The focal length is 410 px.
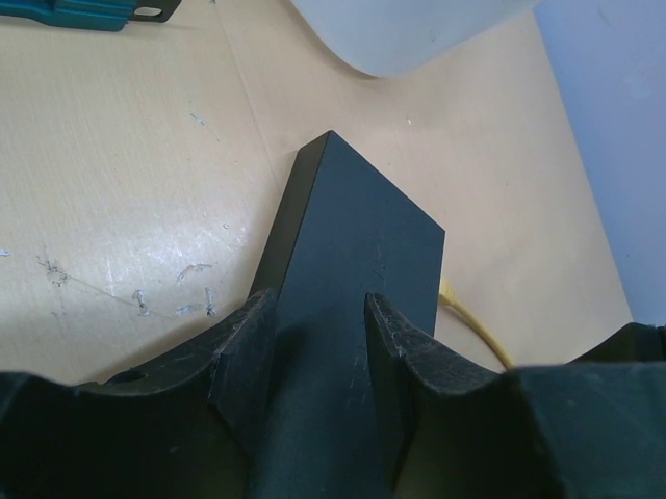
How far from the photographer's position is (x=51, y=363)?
0.121 meters

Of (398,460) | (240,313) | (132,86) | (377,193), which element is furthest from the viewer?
(377,193)

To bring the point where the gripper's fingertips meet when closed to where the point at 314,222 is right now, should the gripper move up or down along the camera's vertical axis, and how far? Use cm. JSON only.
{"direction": "up", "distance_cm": 3.0}

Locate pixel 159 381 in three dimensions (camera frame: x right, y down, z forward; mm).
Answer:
(-31, 22, 71)

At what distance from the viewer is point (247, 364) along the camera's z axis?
101 mm

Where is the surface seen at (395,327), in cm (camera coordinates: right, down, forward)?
(1.6, 1.9, 10.5)

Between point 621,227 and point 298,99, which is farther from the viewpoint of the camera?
point 621,227

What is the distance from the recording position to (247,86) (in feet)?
0.641

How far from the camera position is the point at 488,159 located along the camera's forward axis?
373mm

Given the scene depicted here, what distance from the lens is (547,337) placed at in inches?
15.09

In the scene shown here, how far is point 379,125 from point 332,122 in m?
0.044

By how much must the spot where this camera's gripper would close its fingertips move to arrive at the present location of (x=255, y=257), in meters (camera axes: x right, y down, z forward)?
(-0.029, -0.015, 0.029)

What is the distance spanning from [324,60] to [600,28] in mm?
561

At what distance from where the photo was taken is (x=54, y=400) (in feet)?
0.124

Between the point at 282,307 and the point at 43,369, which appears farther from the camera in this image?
the point at 282,307

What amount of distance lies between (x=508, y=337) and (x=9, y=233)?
322 mm

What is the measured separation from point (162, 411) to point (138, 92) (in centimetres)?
14.5

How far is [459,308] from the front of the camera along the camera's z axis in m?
0.277

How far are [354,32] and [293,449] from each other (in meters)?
0.206

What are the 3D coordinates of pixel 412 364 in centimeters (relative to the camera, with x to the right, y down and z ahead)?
(1.5, 2.2, 8.0)

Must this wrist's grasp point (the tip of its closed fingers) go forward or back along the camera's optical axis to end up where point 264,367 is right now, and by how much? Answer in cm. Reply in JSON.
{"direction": "back", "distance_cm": 2.5}

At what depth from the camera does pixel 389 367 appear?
8.0 centimetres

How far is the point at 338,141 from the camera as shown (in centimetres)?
19.8

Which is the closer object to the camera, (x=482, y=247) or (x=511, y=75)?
(x=482, y=247)

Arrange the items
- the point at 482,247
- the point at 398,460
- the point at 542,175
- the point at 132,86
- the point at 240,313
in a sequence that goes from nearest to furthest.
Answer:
the point at 398,460, the point at 240,313, the point at 132,86, the point at 482,247, the point at 542,175

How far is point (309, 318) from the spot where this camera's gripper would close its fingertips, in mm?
18

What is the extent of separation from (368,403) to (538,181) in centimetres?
38.4
